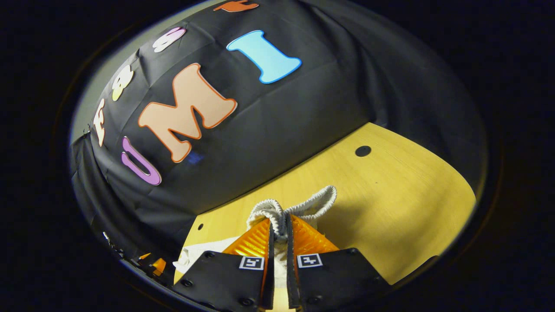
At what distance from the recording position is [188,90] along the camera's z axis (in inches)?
14.55

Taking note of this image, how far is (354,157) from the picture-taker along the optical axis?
1.315ft

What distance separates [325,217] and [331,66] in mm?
562

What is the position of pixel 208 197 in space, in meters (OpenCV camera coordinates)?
(-0.350, 0.214, 0.612)

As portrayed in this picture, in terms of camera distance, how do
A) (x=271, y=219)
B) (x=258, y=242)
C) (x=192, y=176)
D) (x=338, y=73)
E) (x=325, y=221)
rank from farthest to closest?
(x=192, y=176) > (x=338, y=73) > (x=325, y=221) > (x=271, y=219) > (x=258, y=242)

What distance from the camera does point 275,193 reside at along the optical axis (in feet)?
1.612

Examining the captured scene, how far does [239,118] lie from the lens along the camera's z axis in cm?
45.1

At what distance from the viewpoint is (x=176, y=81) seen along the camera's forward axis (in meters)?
0.338

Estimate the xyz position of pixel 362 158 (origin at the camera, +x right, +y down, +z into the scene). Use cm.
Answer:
(26.0, -0.5, 37.3)

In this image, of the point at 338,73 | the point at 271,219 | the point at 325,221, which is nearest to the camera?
the point at 271,219

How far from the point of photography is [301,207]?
16.2cm

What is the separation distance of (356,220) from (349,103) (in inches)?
18.02

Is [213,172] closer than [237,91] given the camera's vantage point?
No

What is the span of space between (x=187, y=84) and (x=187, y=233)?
1023 mm

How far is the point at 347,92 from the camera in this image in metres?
0.424

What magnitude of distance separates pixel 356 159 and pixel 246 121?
0.389 meters

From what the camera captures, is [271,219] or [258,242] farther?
[271,219]

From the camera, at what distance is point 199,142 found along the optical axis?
0.466m

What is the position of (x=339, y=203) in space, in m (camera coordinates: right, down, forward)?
(0.148, 0.121, 0.300)

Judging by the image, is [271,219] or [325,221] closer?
[271,219]

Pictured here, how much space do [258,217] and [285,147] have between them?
39.7 centimetres

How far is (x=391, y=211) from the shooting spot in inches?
7.55

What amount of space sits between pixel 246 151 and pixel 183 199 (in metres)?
0.497
